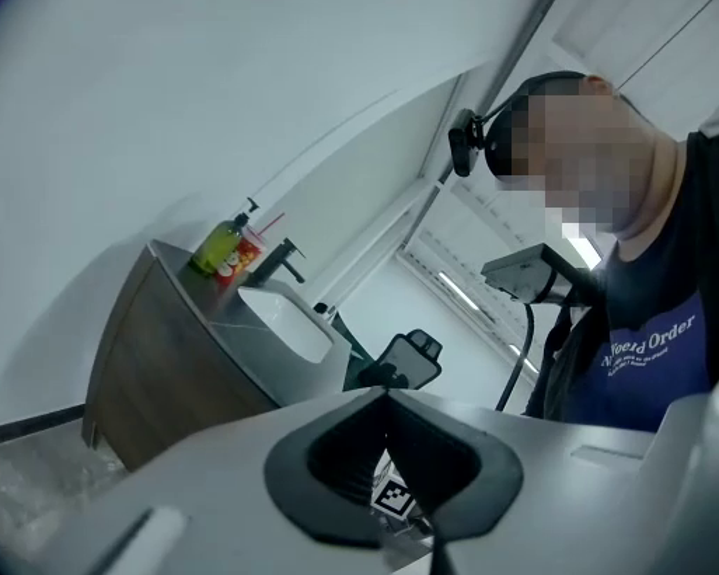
Give the depth of the spot at pixel (345, 100) relative to the camera. Answer in meters. Roughly is fine. Tell me briefly. Answer: Looks like 0.5 m.
At what distance from the camera does the green soap bottle appear, in meters? Roughly is fine. Tell me briefly. Answer: I'd estimate 0.4 m.
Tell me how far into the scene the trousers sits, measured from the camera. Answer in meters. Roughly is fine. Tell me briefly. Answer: I can't find the trousers in this picture.
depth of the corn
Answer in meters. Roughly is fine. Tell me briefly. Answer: I can't see the corn here.
Need depth of the spot at pixel (429, 187) from the camera. Answer in meters. Roughly is fine. Tell me briefly. Answer: Looks like 2.3 m.
